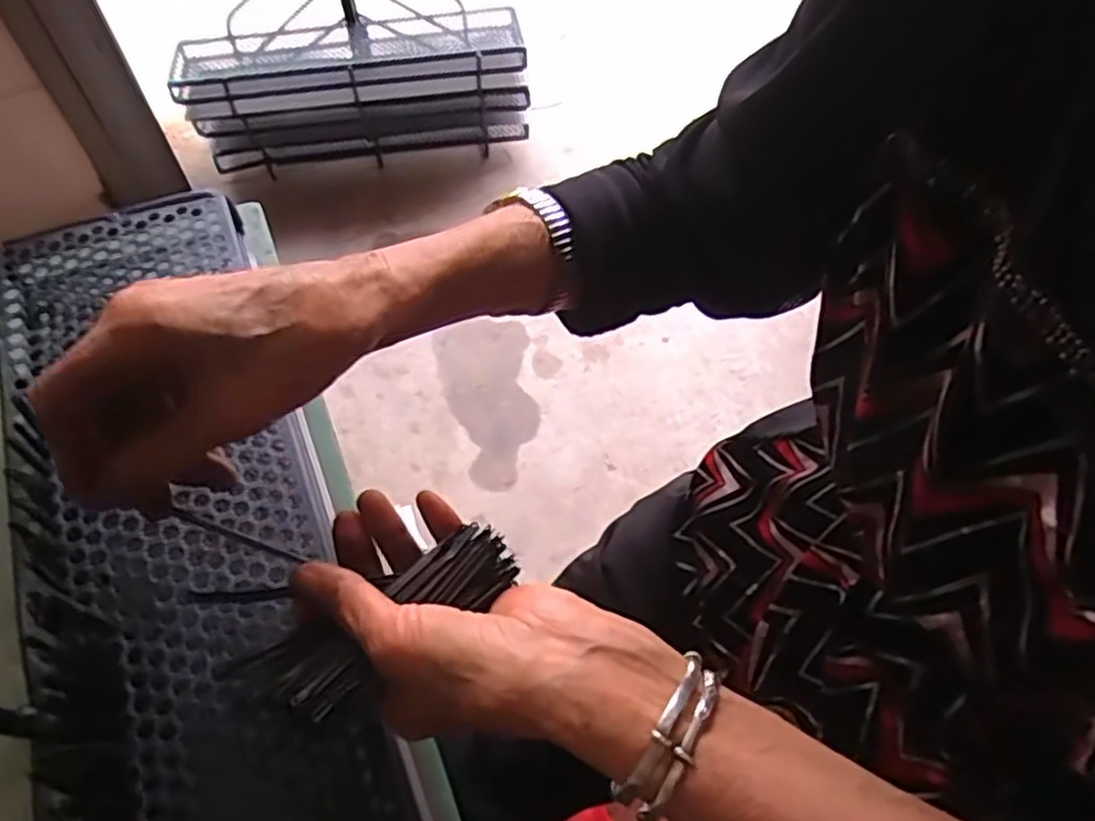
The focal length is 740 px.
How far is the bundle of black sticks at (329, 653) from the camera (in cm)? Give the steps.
Edges: (259, 697), (512, 552)
Physical span ≈ 12.3 cm
Apparent span = √((512 − 259)² + (697 − 552)²) = 292 px
Depth = focal length × physical span ÷ apparent span = 740 × 12.3 ÷ 292 = 31.2 cm
